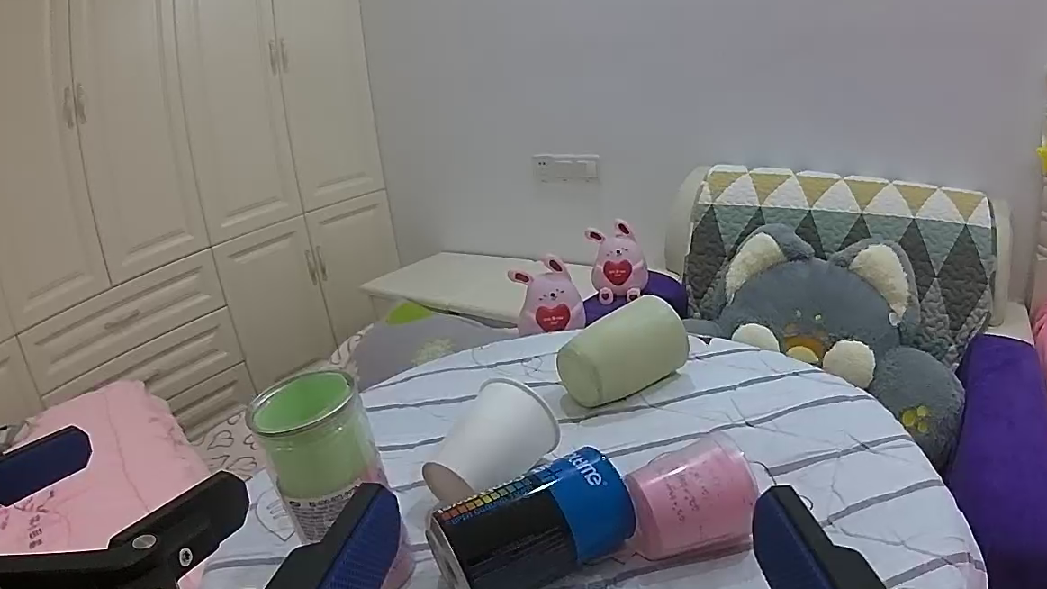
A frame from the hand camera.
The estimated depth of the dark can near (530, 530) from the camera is 288 mm.
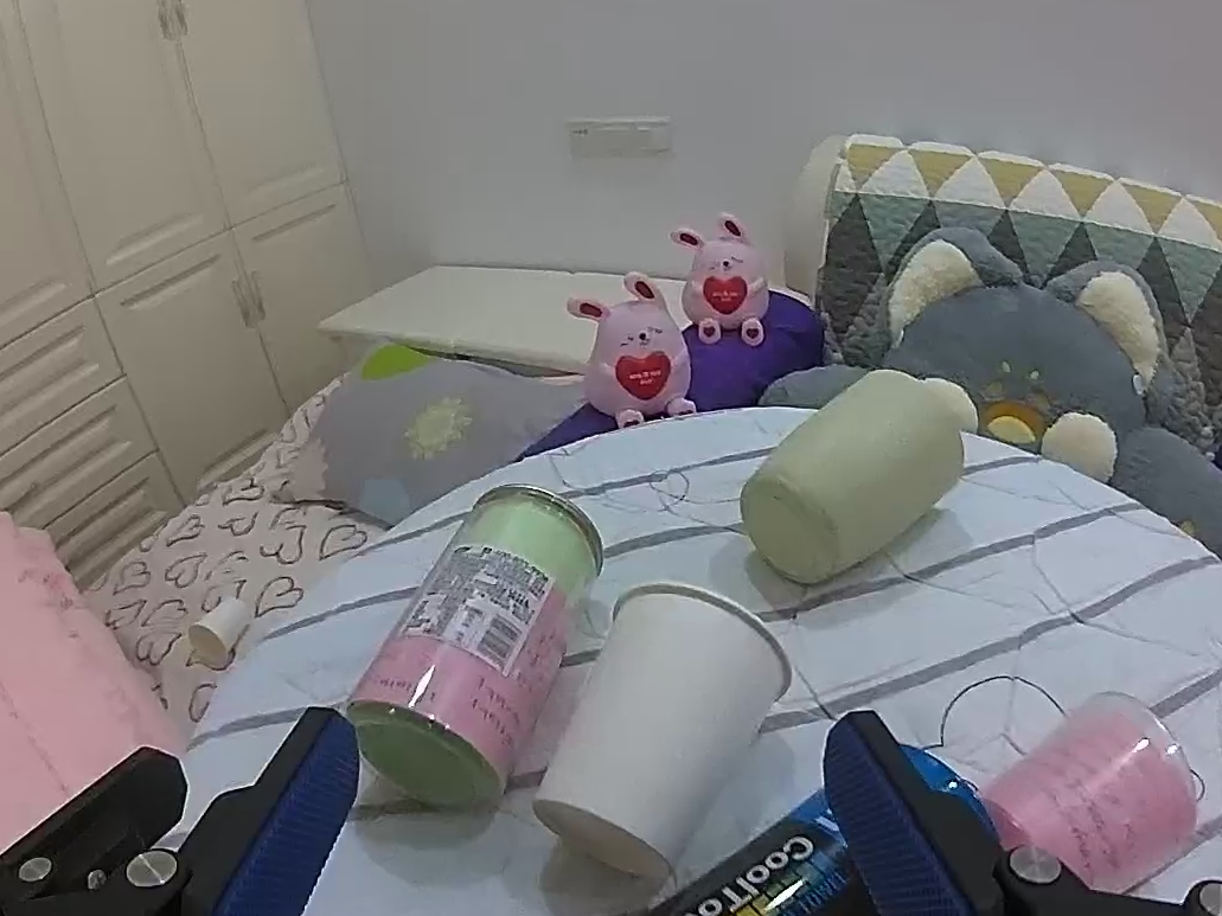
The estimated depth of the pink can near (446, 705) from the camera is 241 mm.
